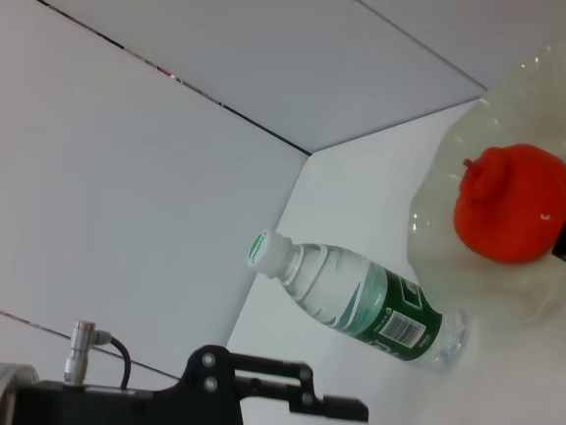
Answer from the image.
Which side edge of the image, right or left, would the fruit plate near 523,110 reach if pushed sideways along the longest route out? left
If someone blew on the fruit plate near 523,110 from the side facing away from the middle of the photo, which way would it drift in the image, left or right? left
